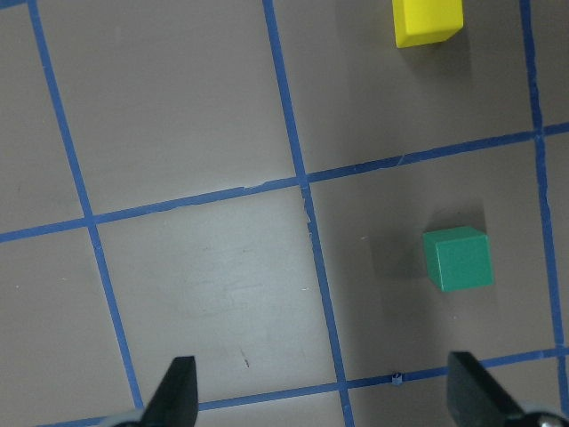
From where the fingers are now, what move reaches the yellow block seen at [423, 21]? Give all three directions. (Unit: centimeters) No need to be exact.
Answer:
right 10cm, then up 20cm, then forward 22cm
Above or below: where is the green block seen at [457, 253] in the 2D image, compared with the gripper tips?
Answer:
above
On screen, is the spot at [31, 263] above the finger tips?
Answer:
yes
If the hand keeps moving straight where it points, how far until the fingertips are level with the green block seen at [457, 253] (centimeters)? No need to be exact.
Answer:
~23cm
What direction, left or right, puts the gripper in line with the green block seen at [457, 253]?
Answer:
right
